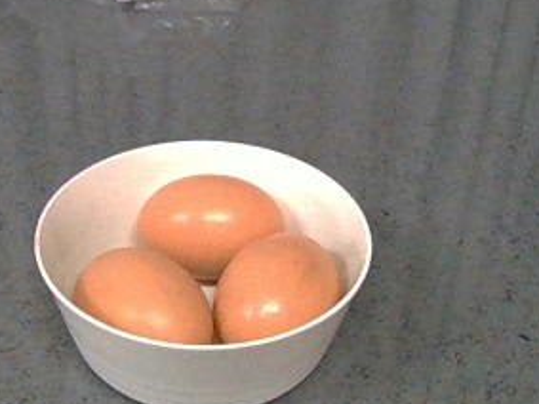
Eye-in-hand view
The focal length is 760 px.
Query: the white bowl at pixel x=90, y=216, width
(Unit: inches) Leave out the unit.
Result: 4.4
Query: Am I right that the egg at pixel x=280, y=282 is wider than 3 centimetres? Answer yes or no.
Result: Yes.
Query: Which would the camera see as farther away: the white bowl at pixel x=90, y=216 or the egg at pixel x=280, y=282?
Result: white bowl
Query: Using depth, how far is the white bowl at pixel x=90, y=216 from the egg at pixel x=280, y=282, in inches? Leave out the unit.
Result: 3.3
